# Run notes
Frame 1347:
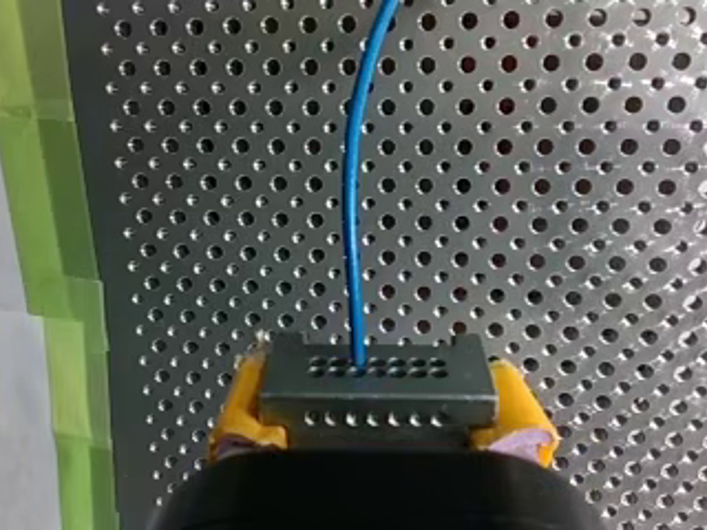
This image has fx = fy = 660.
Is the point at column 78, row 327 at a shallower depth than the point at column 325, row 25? nope
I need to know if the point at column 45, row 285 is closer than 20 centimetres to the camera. nope
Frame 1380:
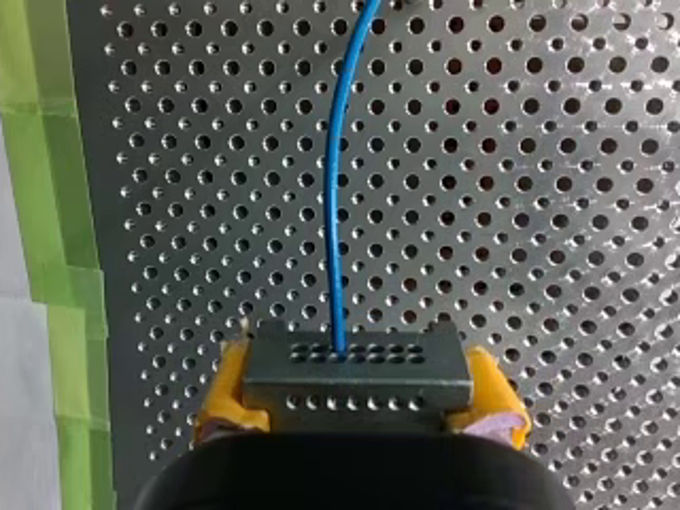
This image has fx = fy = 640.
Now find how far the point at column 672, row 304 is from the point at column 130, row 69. 32.8 centimetres
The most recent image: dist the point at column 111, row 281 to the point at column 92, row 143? 8.5 centimetres
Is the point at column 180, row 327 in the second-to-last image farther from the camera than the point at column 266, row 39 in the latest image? yep
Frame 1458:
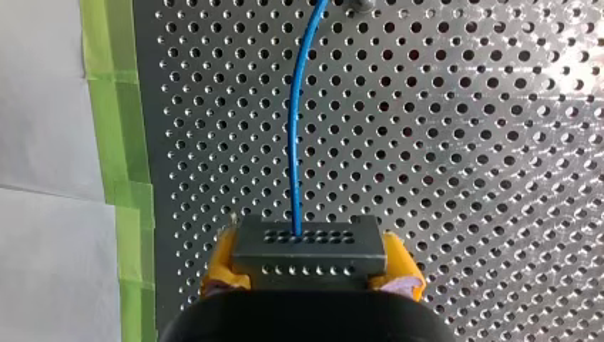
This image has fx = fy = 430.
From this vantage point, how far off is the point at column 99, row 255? 44.5 centimetres
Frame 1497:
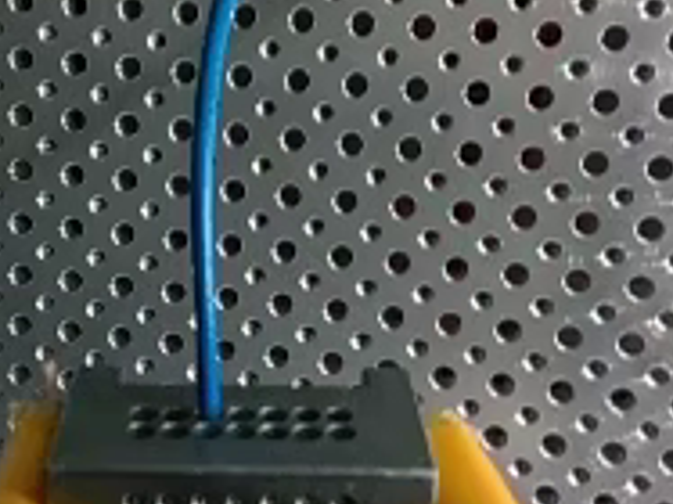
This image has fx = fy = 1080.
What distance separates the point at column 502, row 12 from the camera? 36.0 centimetres
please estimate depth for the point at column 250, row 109 37.5 centimetres
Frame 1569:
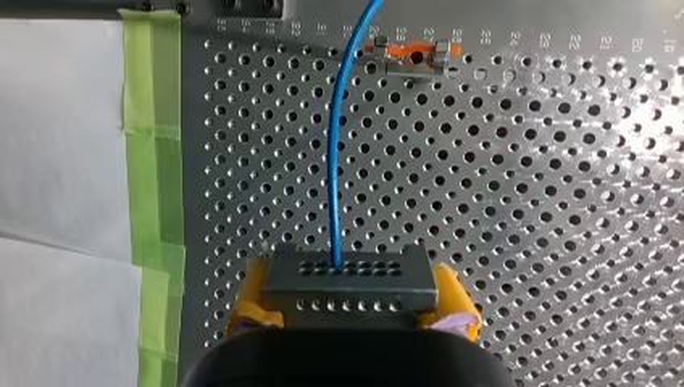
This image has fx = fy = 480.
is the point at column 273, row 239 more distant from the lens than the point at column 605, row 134 yep
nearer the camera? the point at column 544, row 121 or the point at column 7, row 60 the point at column 544, row 121
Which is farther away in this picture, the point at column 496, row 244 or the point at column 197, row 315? the point at column 197, row 315
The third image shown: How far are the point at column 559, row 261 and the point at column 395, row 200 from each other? 14.4 centimetres
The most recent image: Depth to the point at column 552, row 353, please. 38.7 centimetres
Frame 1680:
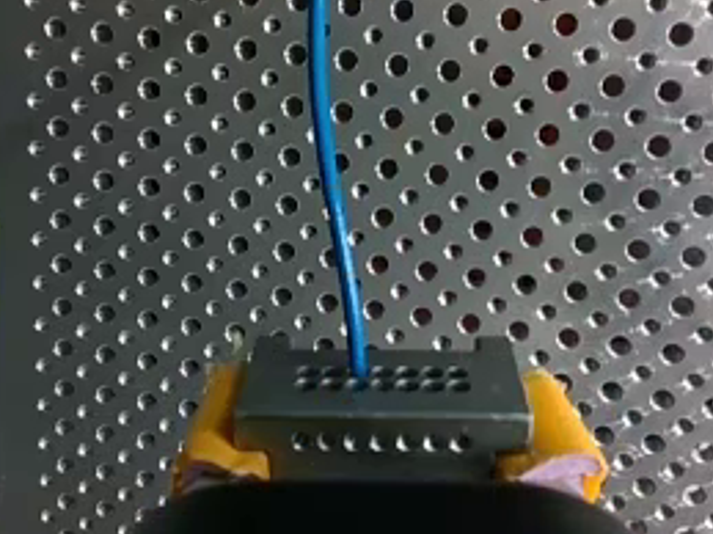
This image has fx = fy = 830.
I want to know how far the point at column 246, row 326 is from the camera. 36.0 centimetres
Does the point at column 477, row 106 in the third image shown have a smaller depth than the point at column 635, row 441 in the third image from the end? yep
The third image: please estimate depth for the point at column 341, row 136 36.2 centimetres
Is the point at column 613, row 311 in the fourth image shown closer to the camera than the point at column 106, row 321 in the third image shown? yep
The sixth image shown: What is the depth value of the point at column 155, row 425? 38.2 centimetres
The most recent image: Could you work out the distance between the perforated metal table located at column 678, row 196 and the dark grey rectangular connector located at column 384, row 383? 22.9 centimetres
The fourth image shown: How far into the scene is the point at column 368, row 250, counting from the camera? 38.3 centimetres
